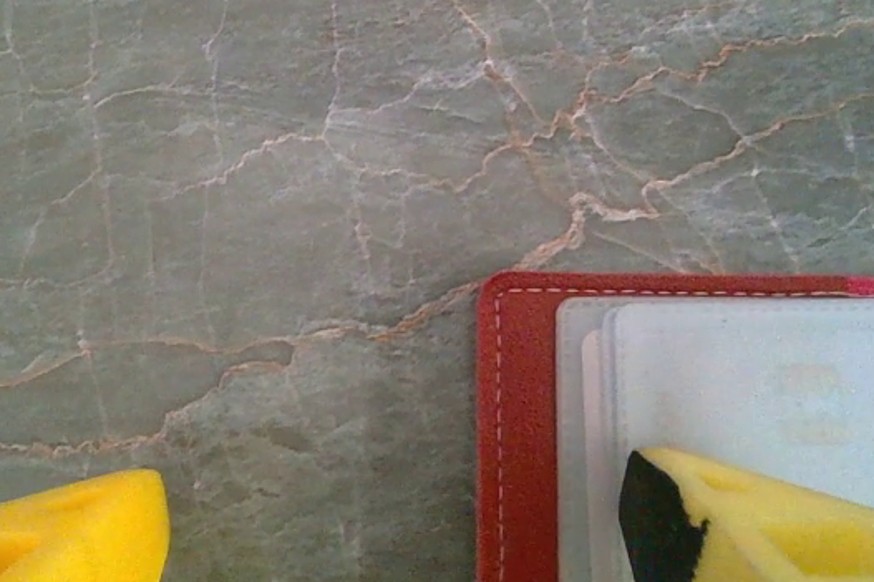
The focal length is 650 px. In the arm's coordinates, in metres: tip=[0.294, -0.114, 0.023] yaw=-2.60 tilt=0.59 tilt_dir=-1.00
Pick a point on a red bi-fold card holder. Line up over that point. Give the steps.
Red bi-fold card holder: pixel (519, 304)
Spot straight below the gripper: (395, 465)
Offset right in the picture ≈ 0.022 m
Offset up in the picture ≈ 0.027 m
Picture right, in the arm's axes = (cos(yaw), sin(yaw)) = (cos(-2.60), sin(-2.60)) = (-0.857, -0.516)
Picture up, in the arm's axes = (-sin(yaw), cos(yaw)) = (0.516, -0.857)
Move = offset right * picture right + offset up * picture up = 0.022 * (-0.857, -0.516) + 0.027 * (0.516, -0.857) = (-0.005, -0.034) m
Target = tip + move = (0.294, -0.114) + (-0.005, -0.034) = (0.289, -0.148) m
Distance to move = sqrt((-0.005)^2 + (-0.034)^2) = 0.034 m
Already lined up (within 0.02 m)? 0.034 >= 0.02, so no
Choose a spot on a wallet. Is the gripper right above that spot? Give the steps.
Wallet: pixel (737, 370)
Spot straight below the gripper: (395, 465)
Offset right in the picture ≈ 0.052 m
Offset up in the picture ≈ 0.015 m
Picture right, in the arm's axes = (cos(yaw), sin(yaw)) = (cos(-2.60), sin(-2.60)) = (-0.857, -0.516)
Picture up, in the arm's axes = (-sin(yaw), cos(yaw)) = (0.516, -0.857)
Move = offset right * picture right + offset up * picture up = 0.052 * (-0.857, -0.516) + 0.015 * (0.516, -0.857) = (-0.037, -0.040) m
Target = tip + move = (0.294, -0.114) + (-0.037, -0.040) = (0.257, -0.154) m
Distance to move = sqrt((-0.037)^2 + (-0.040)^2) = 0.054 m
Lined up (within 0.02 m)? 0.054 >= 0.02, so no
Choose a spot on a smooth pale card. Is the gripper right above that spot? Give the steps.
Smooth pale card: pixel (800, 392)
Spot straight below the gripper: (395, 465)
Offset right in the picture ≈ 0.060 m
Offset up in the picture ≈ 0.013 m
Picture right, in the arm's axes = (cos(yaw), sin(yaw)) = (cos(-2.60), sin(-2.60)) = (-0.857, -0.516)
Picture up, in the arm's axes = (-sin(yaw), cos(yaw)) = (0.516, -0.857)
Move = offset right * picture right + offset up * picture up = 0.060 * (-0.857, -0.516) + 0.013 * (0.516, -0.857) = (-0.045, -0.042) m
Target = tip + move = (0.294, -0.114) + (-0.045, -0.042) = (0.249, -0.156) m
Distance to move = sqrt((-0.045)^2 + (-0.042)^2) = 0.062 m
Lined up (within 0.02 m)? 0.062 >= 0.02, so no
